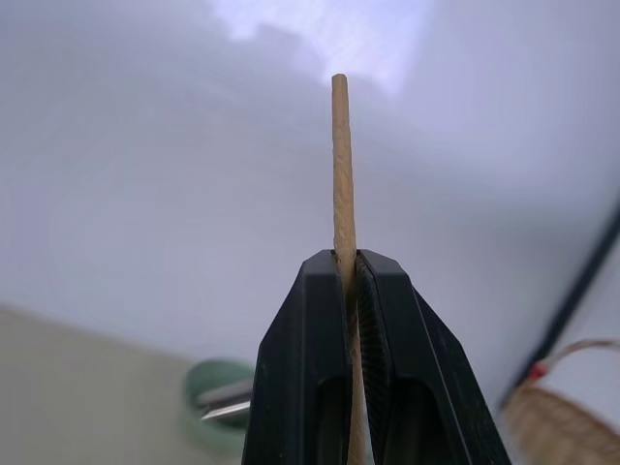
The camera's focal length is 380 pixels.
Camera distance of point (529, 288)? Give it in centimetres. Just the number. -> 85.4
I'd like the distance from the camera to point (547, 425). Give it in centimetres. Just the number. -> 60.4
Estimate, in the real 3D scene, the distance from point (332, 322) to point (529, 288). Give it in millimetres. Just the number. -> 933
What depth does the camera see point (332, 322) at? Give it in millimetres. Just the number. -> 66
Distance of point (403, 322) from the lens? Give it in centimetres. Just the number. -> 6.7
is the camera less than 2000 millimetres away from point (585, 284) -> Yes.
